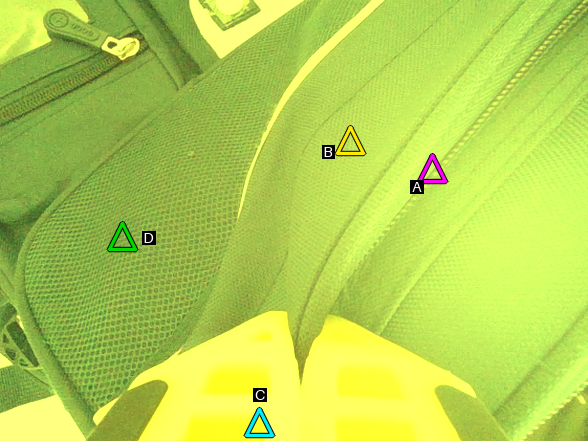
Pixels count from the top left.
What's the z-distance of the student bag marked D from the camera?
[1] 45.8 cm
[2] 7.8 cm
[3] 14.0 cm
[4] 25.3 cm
3
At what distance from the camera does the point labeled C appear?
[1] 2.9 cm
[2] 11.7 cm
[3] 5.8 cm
3
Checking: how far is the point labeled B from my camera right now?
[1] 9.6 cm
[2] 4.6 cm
1
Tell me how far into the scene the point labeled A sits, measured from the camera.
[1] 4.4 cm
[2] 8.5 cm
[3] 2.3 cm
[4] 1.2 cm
2
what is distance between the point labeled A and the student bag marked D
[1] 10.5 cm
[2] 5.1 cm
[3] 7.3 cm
1
